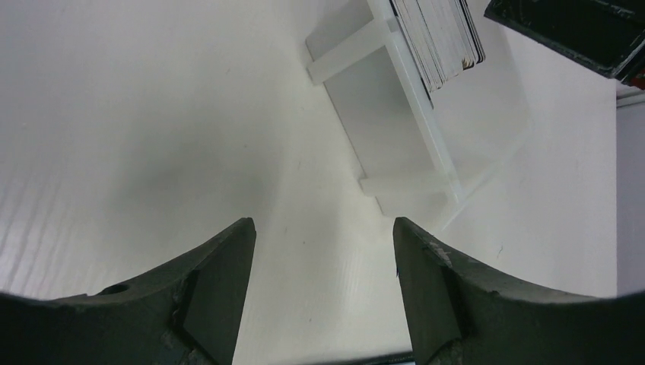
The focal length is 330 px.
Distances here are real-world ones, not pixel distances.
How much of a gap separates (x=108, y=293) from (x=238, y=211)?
127 mm

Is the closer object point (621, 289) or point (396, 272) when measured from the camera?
point (396, 272)

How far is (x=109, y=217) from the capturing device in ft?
0.528

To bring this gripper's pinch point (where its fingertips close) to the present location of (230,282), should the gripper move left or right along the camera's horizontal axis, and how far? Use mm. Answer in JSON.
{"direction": "left", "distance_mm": 31}

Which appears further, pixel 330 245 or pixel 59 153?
pixel 330 245

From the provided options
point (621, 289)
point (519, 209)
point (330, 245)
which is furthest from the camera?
point (621, 289)

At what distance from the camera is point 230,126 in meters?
0.198

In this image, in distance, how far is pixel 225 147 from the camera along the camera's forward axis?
19.6 cm

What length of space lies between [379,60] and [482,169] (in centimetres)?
14.3

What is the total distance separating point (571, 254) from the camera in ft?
1.466

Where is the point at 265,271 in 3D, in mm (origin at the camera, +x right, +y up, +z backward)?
(-38, -55, -203)

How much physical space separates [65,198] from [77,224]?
1.3 centimetres

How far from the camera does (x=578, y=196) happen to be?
1.550ft

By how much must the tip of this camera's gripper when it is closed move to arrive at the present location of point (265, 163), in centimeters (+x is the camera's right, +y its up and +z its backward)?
(-3.8, 3.2, -5.9)

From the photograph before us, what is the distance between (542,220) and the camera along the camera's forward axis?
0.406 meters

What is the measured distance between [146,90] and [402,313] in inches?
9.37

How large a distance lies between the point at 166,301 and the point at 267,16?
7.96 inches

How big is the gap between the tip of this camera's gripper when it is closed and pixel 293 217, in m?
0.071

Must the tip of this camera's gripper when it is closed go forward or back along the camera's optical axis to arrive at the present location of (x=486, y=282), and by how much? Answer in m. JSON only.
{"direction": "back", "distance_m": 0.073}

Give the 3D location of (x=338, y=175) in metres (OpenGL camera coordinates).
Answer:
(0.007, 0.006, -0.239)

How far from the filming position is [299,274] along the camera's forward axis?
0.707ft

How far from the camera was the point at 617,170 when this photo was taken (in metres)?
0.630

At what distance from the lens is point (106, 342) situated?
2.03 inches

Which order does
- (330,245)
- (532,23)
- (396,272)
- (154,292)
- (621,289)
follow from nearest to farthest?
(154,292)
(532,23)
(330,245)
(396,272)
(621,289)

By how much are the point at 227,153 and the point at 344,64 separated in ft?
0.295

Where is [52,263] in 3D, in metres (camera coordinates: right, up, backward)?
(-0.125, -0.036, -0.148)

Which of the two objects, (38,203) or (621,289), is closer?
(38,203)
